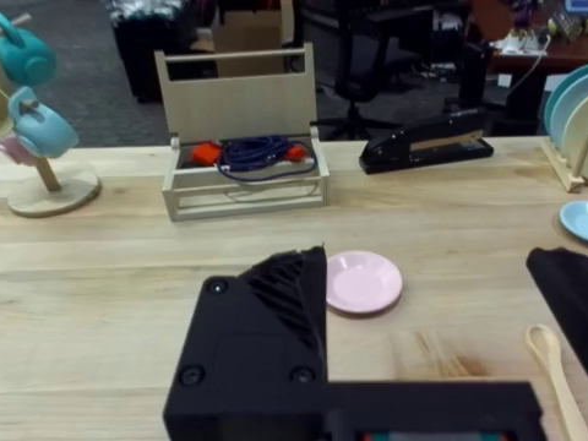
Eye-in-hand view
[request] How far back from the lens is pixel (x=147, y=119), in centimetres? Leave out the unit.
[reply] 301.2
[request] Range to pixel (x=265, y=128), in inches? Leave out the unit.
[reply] 22.5
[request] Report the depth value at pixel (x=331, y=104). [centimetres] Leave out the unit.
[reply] 277.4
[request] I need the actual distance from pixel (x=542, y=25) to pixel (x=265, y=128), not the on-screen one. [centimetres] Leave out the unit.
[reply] 136.8
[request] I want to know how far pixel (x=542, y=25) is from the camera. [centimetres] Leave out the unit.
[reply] 146.5
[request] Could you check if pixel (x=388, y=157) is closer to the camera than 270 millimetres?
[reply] No.
